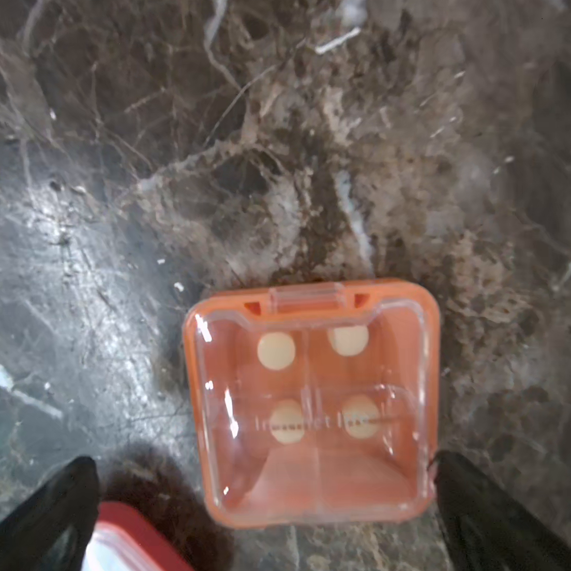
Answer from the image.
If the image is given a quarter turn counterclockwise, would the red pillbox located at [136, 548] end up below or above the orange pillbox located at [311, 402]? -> Below
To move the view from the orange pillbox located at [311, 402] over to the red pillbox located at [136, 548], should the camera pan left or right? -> Left
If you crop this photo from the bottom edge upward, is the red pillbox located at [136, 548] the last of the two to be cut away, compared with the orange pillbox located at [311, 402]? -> No
